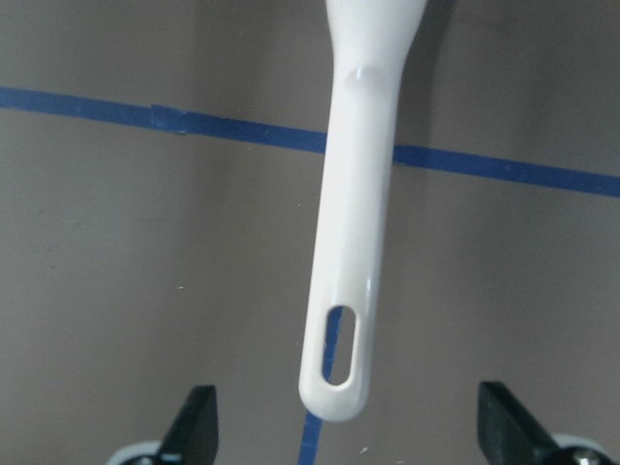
What's the depth to the spot at x=201, y=91? (in millimeters) Answer in JSON.
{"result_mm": 210}
Guess how far the spot at x=482, y=245 is from the lens. (in millimeters) Answer in JSON.
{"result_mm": 231}
Roughly how far is the spot at x=201, y=91 from the spot at x=252, y=302 in the actual scene? (in millimeters) Answer in JSON.
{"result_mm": 112}
How far back from the lens is the spot at x=490, y=449? (in millimeters) Answer in JSON.
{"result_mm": 137}
How far from the spot at x=504, y=277 is the spot at x=490, y=449? (in millimeters) Answer in JSON.
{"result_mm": 118}
Less than 140 millimeters from the camera: is that where the spot at x=252, y=302 is? Answer in JSON.
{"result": false}
Depth of the spot at x=504, y=277 from the viewer? (in millimeters) Answer in JSON.
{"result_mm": 236}
the camera and the spot at x=451, y=348 more than 100 millimeters apart? Answer in JSON.
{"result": true}
